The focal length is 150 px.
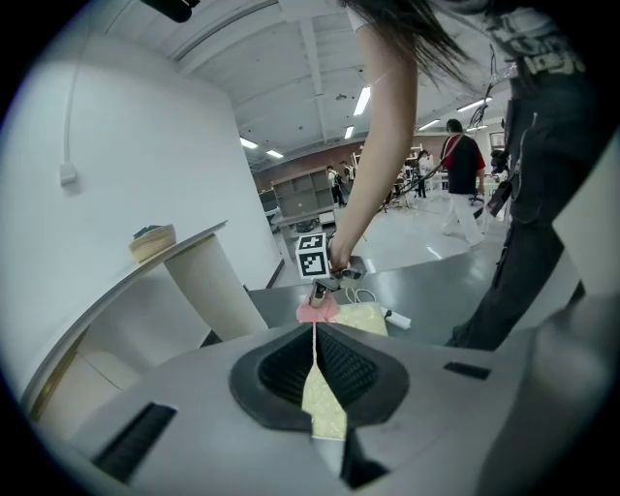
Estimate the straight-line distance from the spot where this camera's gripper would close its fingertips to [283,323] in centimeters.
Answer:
99.9

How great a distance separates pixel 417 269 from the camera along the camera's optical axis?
1056 mm

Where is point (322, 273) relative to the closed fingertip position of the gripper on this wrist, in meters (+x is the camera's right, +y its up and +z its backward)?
(0.016, 0.001, -0.195)

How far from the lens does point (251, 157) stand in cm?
459.0

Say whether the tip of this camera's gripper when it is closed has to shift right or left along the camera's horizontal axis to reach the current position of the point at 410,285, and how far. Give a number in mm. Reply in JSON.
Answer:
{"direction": "right", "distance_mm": 733}

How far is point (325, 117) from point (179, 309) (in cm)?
479.0

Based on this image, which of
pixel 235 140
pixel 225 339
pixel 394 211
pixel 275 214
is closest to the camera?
pixel 225 339

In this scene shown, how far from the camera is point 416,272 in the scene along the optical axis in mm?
1034

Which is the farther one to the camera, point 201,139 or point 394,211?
point 394,211

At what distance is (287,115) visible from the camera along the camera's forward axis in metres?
2.68

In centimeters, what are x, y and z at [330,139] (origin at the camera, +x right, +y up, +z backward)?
(76.2, 411.3, -472.9)

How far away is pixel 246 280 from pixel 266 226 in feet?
3.25

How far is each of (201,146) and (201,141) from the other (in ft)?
0.23

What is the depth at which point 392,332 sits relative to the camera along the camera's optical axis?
684 mm

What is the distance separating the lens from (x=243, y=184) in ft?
5.61

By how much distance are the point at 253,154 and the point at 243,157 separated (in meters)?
3.50

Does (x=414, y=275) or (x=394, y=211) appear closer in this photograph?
(x=414, y=275)

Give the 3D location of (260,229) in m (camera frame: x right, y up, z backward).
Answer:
(-0.702, 0.274, -1.957)

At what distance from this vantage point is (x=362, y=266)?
1.105 feet

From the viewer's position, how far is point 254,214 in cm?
187.1

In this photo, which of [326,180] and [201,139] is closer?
[201,139]

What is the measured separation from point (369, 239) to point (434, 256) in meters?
1.12

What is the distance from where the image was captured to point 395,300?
0.88 m

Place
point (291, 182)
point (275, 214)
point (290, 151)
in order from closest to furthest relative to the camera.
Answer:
point (291, 182) < point (275, 214) < point (290, 151)

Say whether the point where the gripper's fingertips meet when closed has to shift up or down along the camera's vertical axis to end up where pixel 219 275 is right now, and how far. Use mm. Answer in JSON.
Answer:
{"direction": "down", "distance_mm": 72}

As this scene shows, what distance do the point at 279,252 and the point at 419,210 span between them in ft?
11.73

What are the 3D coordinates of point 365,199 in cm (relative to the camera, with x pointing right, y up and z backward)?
(9.8, 8.8, -24.2)
